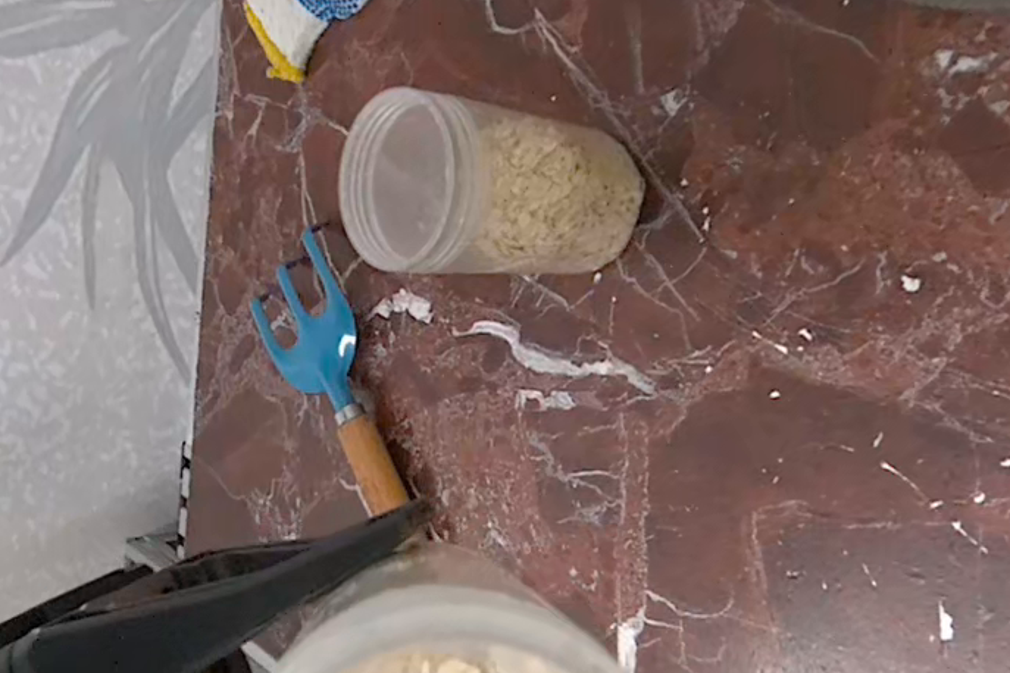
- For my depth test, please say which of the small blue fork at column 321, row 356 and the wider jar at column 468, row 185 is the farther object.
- the small blue fork
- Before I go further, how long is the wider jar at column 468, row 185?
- 12.8 cm
